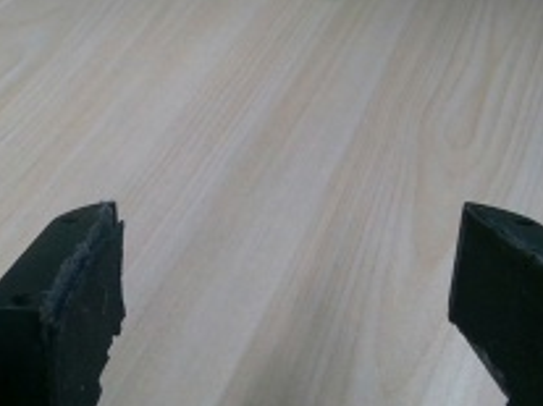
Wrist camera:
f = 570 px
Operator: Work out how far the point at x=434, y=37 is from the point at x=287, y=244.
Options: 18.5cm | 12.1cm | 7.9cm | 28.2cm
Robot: 12.1cm
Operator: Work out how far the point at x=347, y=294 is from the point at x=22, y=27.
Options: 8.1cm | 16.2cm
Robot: 16.2cm
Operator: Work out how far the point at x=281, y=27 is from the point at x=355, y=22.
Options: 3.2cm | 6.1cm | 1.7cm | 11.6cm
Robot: 3.2cm
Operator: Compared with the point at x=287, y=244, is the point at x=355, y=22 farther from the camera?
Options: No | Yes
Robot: Yes
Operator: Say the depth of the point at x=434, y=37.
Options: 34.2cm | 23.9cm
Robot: 23.9cm
